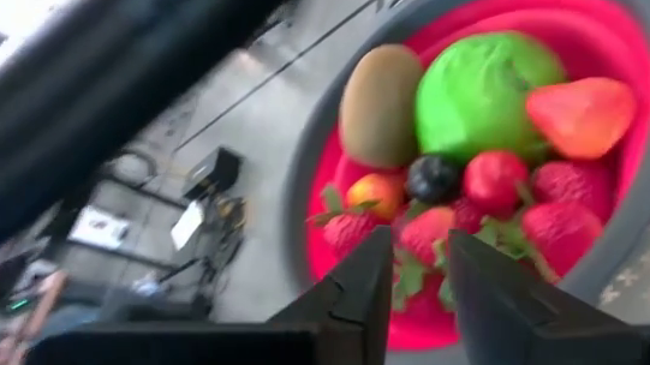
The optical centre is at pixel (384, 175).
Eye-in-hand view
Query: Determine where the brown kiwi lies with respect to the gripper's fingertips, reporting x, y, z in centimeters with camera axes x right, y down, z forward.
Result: -1.4, -4.8, 10.0
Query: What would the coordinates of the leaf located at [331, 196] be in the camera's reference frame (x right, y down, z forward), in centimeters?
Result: -2.9, 1.1, 21.0
